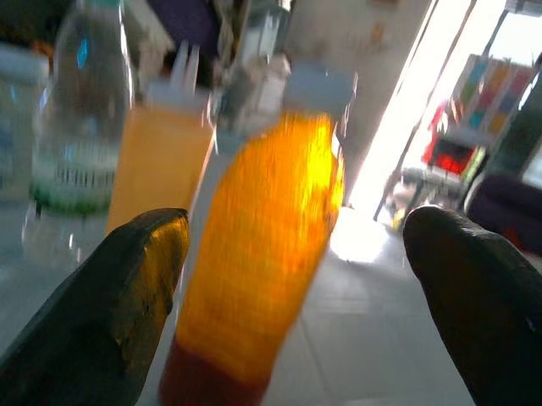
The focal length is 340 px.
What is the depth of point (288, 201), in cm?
12.1
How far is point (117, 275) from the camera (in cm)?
6.2
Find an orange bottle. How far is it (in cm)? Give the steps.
Pixel: (277, 200)
Edges: (200, 244), (309, 283)
Span in pixels = √((309 - 200)² + (283 - 244)²) = 116 px
True span ≈ 4.5 cm
Depth = focal length · true span / span in pixels = 340 · 4.5 / 116 = 13.2 cm
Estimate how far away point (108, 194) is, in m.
0.229
